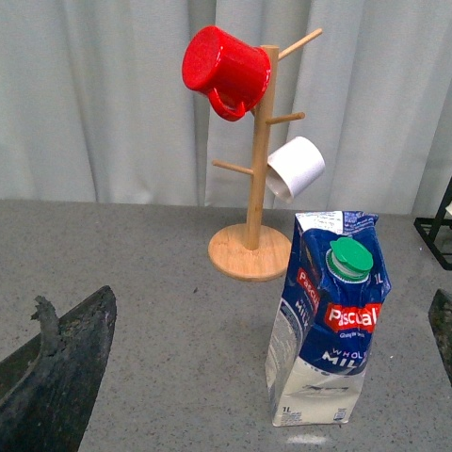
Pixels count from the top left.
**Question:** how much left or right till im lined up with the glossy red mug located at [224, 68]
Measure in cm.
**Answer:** Left by 2.0 cm

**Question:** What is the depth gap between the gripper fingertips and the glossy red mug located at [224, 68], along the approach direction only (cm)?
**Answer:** 32.2 cm

